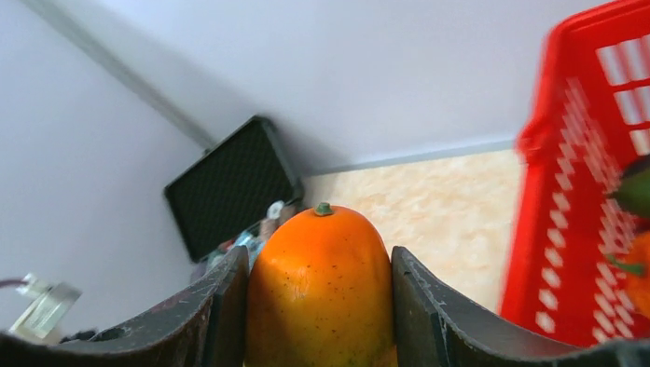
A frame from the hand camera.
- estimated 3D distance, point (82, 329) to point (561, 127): 96.2 centimetres
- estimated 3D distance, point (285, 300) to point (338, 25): 57.2 centimetres
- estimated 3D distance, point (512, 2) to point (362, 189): 42.2 centimetres
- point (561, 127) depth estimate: 31.2 centimetres
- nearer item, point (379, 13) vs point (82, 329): Point (379, 13)
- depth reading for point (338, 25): 61.5 centimetres
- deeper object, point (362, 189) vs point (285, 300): Point (362, 189)
